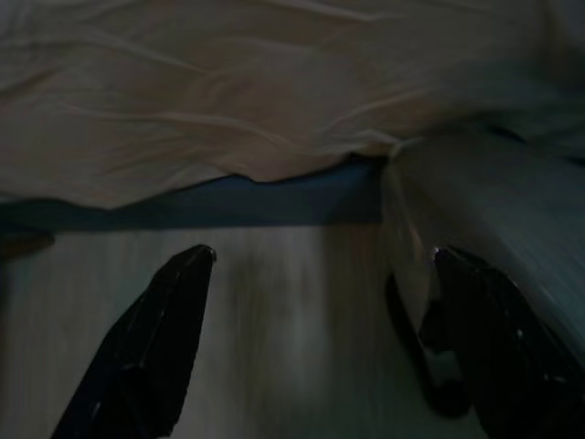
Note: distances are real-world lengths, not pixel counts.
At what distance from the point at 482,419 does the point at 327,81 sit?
0.168 metres

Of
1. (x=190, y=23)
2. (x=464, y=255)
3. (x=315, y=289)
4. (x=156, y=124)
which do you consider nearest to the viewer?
(x=464, y=255)

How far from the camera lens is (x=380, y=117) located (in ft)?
0.753

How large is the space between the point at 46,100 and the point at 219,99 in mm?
95

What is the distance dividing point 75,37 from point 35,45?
21 mm

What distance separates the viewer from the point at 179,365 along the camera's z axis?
3.23 inches

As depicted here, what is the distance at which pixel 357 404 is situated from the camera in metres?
0.460

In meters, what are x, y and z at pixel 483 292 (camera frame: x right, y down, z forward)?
(0.043, 0.017, 0.085)

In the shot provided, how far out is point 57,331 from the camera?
1.721 feet

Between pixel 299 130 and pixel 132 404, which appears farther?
pixel 299 130

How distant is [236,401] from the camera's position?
1.564ft

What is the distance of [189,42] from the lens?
6.97 inches

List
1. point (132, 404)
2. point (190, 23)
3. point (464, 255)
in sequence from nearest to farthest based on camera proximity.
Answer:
point (132, 404) → point (464, 255) → point (190, 23)

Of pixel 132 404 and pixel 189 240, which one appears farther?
pixel 189 240

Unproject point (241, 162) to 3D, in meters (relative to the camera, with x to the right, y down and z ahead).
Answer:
(-0.041, -0.042, 0.287)

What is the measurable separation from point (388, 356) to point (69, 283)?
463 millimetres

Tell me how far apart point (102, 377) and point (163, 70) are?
0.168 m

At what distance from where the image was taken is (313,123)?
0.771ft

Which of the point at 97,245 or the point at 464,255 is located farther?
the point at 97,245

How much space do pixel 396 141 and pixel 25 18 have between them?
0.216 m

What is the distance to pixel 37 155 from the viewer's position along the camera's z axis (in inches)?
9.98

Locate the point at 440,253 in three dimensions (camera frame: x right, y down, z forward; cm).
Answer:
(4.4, 1.1, 11.2)

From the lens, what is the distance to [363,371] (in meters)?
0.470
